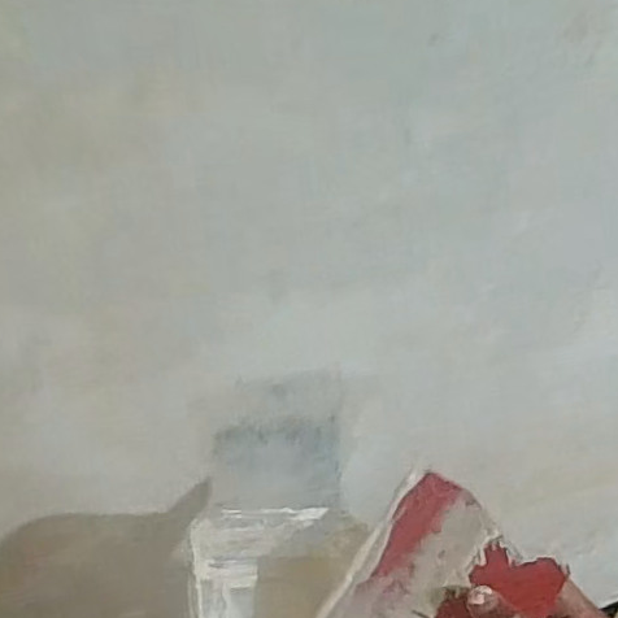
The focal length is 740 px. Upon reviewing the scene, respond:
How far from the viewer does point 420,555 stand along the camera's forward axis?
1.277 ft

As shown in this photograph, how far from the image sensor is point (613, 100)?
1.539 ft

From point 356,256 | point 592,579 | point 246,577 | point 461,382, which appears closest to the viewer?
point 246,577

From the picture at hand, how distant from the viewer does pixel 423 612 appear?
0.372 m

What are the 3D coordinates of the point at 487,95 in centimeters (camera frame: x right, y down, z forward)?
(10.6, -12.1, 44.3)

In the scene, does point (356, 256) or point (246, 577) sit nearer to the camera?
point (246, 577)

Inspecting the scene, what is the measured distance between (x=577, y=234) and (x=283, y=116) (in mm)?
231

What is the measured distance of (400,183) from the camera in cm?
46.3

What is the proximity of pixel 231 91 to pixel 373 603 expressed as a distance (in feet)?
0.917

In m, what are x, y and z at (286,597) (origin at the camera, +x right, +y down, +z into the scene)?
(-0.014, 0.178, 0.438)

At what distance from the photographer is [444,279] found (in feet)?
1.690

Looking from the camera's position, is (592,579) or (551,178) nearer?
(551,178)

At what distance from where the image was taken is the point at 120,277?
0.449 metres

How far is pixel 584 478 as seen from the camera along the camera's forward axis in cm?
69.3

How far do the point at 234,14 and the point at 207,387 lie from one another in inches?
8.98

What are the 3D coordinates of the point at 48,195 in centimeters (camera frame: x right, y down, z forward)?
(-13.1, -5.4, 41.9)

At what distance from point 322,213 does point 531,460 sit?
1.109 feet

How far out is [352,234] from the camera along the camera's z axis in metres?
0.473

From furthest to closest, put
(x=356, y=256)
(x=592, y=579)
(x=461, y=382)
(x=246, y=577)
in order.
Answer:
(x=592, y=579) → (x=461, y=382) → (x=356, y=256) → (x=246, y=577)

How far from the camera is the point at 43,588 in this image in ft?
1.947

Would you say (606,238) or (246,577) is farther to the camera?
(606,238)

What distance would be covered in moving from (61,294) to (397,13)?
239 millimetres

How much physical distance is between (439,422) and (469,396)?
0.106 feet
